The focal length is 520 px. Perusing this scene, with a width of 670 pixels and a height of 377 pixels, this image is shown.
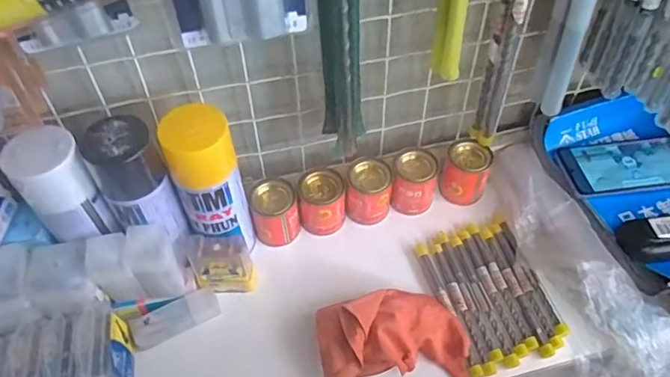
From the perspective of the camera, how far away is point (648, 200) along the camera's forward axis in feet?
1.994

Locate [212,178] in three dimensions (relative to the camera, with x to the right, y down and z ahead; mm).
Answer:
(-117, -10, 494)

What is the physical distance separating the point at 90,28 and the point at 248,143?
0.949 feet

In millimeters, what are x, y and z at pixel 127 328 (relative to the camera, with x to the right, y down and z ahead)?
(-219, 148, 547)

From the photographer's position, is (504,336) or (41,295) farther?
(504,336)

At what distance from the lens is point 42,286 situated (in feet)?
1.612

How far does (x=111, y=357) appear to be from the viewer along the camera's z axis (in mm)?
498

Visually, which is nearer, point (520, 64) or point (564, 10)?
point (564, 10)

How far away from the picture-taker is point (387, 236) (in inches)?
24.81

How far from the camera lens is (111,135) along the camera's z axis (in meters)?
0.465

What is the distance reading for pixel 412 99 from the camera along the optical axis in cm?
65.2

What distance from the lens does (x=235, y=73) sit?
56.1cm

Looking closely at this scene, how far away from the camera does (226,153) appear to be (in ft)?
1.617

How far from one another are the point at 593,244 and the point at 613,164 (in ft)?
0.398

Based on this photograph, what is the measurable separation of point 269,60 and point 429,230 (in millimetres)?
281

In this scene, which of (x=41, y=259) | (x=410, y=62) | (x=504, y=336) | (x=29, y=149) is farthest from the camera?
(x=410, y=62)

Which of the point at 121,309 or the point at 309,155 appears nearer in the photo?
the point at 121,309

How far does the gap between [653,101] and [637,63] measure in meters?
0.047

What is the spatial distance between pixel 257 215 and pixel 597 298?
375 millimetres

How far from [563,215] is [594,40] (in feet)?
0.659

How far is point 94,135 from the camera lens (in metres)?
0.465

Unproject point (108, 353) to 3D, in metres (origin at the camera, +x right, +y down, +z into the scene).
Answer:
(-0.218, 0.159, 0.498)

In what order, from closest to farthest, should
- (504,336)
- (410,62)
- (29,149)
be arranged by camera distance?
(29,149) < (504,336) < (410,62)
